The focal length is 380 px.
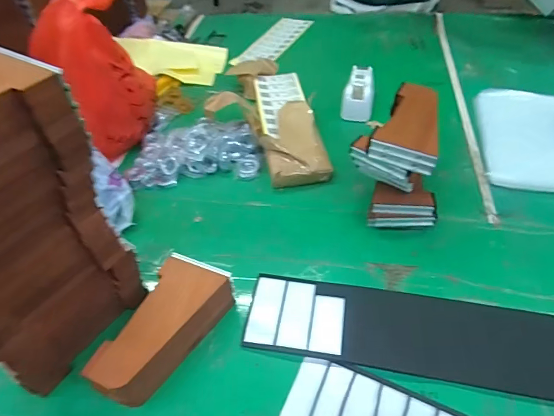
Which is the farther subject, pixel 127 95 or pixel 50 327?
pixel 127 95

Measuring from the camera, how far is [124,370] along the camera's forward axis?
0.367 m

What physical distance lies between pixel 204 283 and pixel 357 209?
0.265 m

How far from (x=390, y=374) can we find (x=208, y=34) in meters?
0.925

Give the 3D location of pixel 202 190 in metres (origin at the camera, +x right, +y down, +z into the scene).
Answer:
(-0.120, -0.028, 0.620)

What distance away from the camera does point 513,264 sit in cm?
50.4

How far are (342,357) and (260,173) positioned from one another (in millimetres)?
329

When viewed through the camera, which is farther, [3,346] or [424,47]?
[424,47]

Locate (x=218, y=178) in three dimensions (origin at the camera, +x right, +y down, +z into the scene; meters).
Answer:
(-0.098, -0.048, 0.639)

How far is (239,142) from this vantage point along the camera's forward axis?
26.29 inches

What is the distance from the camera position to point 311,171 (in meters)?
0.601

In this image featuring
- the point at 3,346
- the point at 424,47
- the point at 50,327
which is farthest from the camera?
the point at 424,47

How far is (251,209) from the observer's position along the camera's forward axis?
23.32 inches

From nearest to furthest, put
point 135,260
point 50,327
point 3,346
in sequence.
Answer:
1. point 3,346
2. point 50,327
3. point 135,260

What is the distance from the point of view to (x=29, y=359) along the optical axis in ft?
1.227

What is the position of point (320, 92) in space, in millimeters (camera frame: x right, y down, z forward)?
(89, -233, 776)

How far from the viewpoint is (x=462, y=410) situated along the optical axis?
38.3 cm

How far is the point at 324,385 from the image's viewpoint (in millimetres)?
405

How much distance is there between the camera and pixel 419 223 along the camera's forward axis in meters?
0.526

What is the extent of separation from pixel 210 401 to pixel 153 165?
0.391 meters

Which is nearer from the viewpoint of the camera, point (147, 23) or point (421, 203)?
point (421, 203)

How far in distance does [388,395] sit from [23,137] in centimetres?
40.1

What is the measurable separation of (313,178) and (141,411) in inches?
15.13
